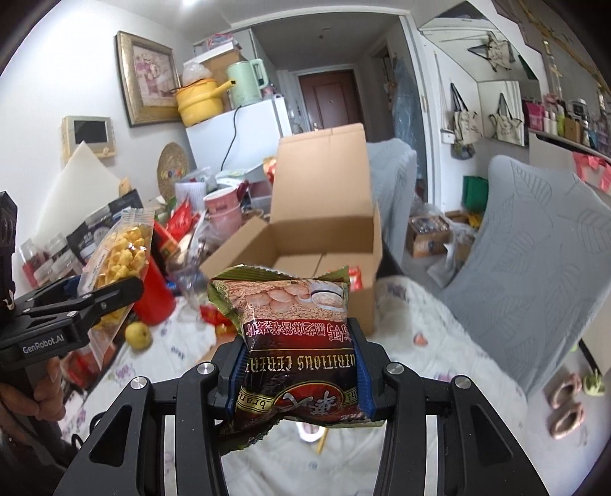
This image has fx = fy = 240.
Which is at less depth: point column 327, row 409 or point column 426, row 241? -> point column 327, row 409
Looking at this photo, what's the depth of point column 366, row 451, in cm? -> approximately 17.6 cm
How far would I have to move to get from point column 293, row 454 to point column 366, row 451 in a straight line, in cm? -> approximately 7.6 cm
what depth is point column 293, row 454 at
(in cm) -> approximately 18.2 cm
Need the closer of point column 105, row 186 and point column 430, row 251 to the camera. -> point column 105, row 186
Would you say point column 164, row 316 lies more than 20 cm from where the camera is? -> yes
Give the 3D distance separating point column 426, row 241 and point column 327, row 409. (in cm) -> approximately 171.5 cm
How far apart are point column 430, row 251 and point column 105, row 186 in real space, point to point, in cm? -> approximately 189.3 cm
